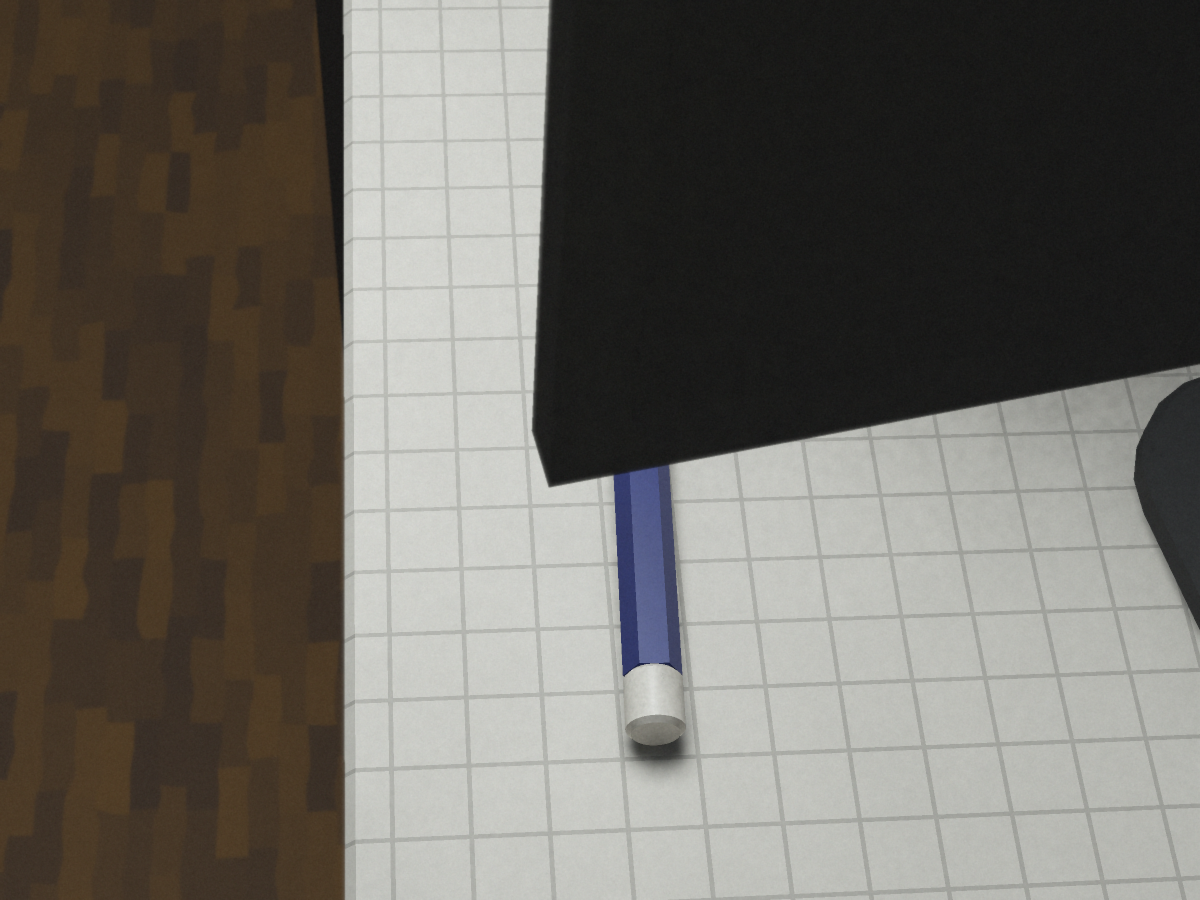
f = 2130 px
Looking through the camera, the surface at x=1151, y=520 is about 41.7 centimeters away.
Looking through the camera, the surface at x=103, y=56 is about 176.8 centimeters away.
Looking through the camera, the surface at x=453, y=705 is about 39.1 centimeters away.
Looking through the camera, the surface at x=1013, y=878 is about 37.7 centimeters away.
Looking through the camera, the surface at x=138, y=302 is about 162.2 centimeters away.
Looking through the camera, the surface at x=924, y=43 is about 19.4 centimeters away.
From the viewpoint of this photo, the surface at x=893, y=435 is 43.1 centimeters away.
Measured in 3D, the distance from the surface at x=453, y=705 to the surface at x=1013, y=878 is 10.5 centimeters.
